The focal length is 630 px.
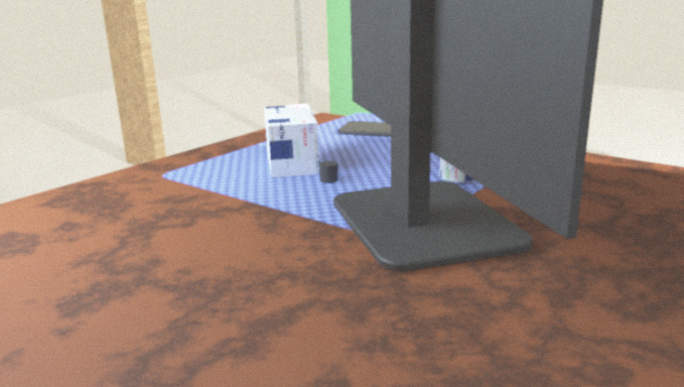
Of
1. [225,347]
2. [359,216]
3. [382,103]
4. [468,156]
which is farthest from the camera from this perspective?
[382,103]

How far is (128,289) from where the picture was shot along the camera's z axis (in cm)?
59.3

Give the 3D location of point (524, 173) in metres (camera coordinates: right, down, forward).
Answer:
(0.143, -0.015, 0.494)

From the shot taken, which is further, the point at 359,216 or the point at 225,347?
the point at 359,216

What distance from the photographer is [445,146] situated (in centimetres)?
63.1

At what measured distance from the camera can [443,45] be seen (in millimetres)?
609

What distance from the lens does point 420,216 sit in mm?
687

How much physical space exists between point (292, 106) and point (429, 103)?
382 mm

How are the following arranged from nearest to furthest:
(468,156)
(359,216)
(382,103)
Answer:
(468,156) → (359,216) → (382,103)

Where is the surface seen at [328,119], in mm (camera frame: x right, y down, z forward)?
(-26, -146, 1240)

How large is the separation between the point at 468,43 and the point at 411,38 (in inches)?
3.07

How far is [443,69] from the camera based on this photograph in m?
0.615

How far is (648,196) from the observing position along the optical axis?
2.590 feet

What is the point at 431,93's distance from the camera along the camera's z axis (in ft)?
2.115

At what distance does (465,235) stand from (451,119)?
0.130 m

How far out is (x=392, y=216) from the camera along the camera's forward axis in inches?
28.36

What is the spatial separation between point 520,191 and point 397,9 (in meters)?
0.249

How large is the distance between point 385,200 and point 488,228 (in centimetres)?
14.3

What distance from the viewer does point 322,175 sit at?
86.6 centimetres

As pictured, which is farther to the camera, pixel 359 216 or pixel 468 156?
pixel 359 216

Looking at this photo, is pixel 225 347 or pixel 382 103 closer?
pixel 225 347

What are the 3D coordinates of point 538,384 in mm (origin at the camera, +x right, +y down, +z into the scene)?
(139, 135, 441)

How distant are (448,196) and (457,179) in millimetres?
71
